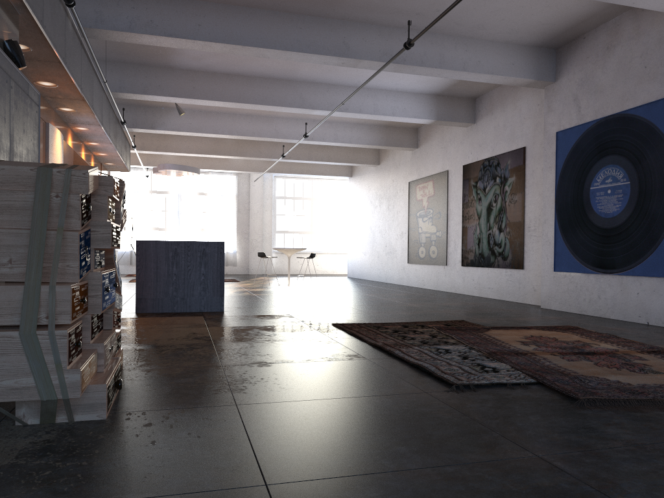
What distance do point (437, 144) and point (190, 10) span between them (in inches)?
287

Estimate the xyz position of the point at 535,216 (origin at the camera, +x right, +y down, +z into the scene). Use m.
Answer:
(2.99, -0.74, 9.58)

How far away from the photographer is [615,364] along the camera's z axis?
4150mm

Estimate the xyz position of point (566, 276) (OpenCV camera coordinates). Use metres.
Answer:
(3.10, 0.22, 8.47)

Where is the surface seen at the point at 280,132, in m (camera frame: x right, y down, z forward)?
(-1.77, -3.00, 13.34)

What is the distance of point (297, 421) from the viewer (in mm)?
2775

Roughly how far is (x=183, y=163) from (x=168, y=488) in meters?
17.4

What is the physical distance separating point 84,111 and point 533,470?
7.72m

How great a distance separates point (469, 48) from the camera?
8.32 m

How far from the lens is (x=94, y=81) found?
26.1ft

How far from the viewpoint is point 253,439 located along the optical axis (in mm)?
2496

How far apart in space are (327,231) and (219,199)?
14.3 feet

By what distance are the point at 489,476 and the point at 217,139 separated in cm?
1486

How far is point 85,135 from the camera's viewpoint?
9497 millimetres

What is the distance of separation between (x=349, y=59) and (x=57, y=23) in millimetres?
3639

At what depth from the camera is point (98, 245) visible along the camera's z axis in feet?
10.3

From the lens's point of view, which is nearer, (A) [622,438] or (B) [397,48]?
(A) [622,438]

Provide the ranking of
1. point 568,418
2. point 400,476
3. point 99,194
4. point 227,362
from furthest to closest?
1. point 227,362
2. point 99,194
3. point 568,418
4. point 400,476

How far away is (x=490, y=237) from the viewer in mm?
10961

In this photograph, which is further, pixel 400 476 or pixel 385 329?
pixel 385 329

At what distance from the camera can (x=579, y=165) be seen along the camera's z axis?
820 cm

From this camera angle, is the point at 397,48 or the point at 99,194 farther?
the point at 397,48

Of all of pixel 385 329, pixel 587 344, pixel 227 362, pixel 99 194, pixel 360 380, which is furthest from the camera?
pixel 385 329
